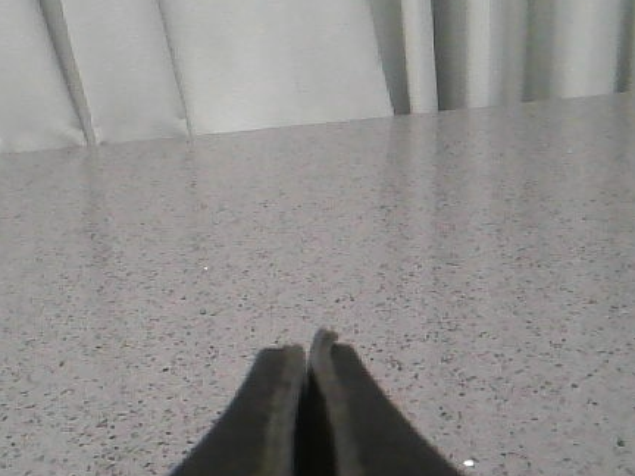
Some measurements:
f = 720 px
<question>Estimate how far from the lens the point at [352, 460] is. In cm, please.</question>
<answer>8</answer>
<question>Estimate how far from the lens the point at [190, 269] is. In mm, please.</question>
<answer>395</answer>
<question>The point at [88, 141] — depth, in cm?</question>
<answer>66</answer>
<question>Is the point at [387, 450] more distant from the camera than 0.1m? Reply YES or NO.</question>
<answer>NO</answer>
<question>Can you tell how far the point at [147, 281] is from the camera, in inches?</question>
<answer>15</answer>
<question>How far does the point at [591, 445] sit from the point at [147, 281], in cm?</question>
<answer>24</answer>
